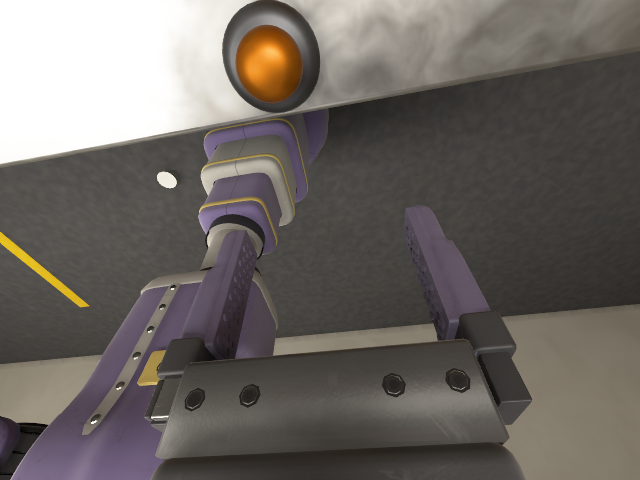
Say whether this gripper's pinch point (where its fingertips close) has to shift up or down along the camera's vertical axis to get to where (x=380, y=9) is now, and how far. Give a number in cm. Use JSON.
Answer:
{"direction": "up", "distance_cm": 25.4}

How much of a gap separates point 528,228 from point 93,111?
197.3cm

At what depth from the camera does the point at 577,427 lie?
1694 millimetres

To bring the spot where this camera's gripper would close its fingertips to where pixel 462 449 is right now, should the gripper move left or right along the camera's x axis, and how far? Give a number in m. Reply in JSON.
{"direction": "right", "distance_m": 0.022}

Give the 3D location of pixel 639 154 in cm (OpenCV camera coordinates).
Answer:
(150.4, -40.3, 135.8)

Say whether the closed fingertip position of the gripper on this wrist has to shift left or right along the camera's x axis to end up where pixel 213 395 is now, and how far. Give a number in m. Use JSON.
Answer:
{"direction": "left", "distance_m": 0.027}

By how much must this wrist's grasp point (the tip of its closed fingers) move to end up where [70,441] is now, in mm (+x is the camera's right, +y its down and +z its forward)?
(-239, 194, 142)

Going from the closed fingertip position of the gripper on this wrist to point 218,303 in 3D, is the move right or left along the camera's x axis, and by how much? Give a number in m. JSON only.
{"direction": "left", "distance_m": 0.038}

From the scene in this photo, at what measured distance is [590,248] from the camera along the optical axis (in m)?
1.769

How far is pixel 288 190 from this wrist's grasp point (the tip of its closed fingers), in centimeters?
62.7

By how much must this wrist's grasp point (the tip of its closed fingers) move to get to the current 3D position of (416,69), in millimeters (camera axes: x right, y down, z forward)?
(118, -211, 232)

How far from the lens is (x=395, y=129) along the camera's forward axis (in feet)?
4.181

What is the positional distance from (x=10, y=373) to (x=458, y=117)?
163.33 inches

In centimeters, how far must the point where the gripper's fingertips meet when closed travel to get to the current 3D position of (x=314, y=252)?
165.5

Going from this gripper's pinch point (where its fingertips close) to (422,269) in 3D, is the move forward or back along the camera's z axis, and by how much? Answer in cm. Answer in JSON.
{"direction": "back", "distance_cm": 3.0}

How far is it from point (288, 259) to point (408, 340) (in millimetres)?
1192

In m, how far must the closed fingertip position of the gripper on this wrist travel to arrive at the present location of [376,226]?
1.550

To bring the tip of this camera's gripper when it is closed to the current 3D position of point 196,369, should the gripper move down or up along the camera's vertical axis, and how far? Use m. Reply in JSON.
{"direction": "down", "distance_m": 0.035}

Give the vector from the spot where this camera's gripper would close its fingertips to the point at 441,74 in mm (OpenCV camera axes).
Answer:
(151, -207, 236)

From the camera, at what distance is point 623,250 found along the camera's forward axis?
1781mm
